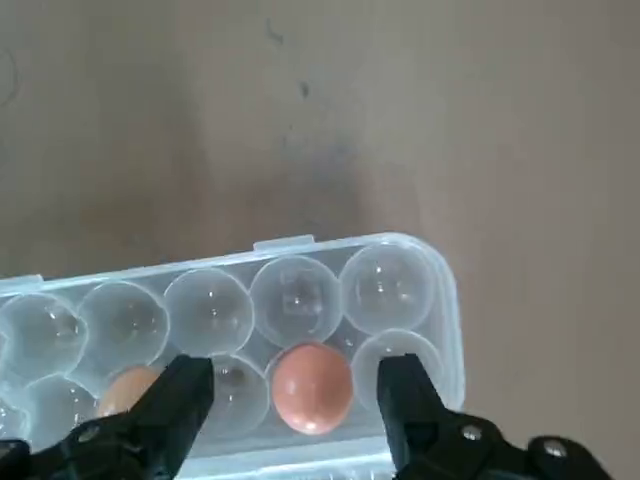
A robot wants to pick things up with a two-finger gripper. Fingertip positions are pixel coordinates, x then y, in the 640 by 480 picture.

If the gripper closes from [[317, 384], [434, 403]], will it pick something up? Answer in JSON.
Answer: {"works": false, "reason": "finger_hits_object"}

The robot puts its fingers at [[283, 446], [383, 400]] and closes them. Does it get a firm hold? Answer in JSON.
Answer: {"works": false, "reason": "slips"}

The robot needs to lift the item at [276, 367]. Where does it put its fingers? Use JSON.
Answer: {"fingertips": [[254, 371], [371, 387]]}

